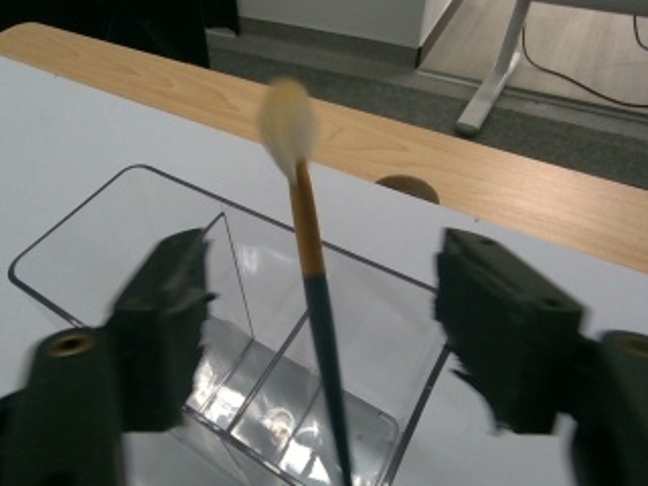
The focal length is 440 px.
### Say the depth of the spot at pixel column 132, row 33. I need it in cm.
134.5 cm.

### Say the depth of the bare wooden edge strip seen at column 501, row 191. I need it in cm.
32.3 cm.

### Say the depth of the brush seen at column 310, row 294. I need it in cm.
13.6 cm.

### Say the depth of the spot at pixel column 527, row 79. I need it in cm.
150.7 cm.

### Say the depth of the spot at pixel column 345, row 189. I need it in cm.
29.7 cm.

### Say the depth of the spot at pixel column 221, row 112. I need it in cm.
39.1 cm.

